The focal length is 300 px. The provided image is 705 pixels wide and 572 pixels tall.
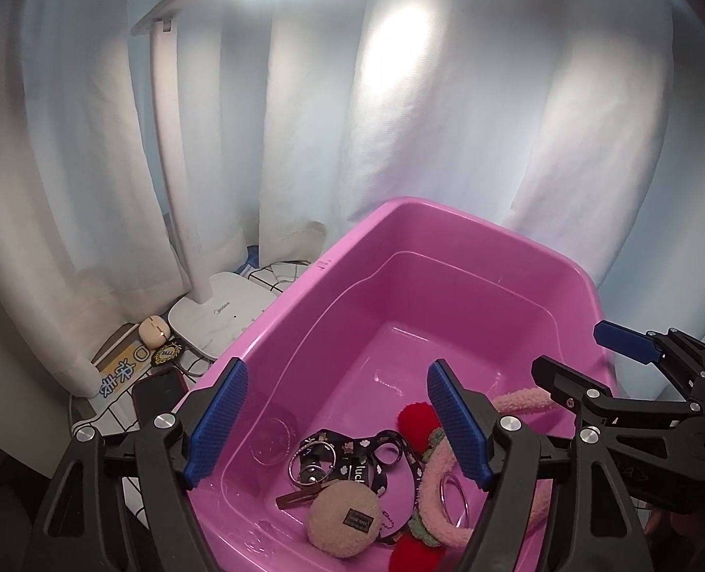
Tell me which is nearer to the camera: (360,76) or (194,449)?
(194,449)

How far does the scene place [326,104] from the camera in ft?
1.050

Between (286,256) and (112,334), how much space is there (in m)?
0.321

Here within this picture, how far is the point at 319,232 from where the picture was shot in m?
0.465

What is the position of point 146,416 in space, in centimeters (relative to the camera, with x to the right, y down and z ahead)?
(-24.8, 16.0, 27.3)

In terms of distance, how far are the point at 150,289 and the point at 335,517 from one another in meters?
0.364

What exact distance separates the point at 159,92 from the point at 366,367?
1.299ft

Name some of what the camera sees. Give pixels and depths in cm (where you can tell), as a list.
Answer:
- red strawberry charm (416,419): 29.0 cm
- small beige case (154,329): 35.1 cm
- beige plush ball (344,518): 19.3 cm
- pink tub (460,271): 34.0 cm
- silver ring (455,499)
- dark phone (156,392): 29.9 cm

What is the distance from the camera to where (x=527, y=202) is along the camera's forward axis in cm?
27.5

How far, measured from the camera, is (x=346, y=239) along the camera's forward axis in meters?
0.250

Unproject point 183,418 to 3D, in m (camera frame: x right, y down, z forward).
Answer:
(-0.050, 0.040, 0.072)

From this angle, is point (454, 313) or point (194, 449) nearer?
point (194, 449)

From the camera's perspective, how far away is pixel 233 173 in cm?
39.2

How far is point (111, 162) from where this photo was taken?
0.216m

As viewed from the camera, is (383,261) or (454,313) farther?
(454,313)

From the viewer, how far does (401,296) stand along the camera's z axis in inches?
15.30

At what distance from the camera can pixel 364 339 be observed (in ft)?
1.200
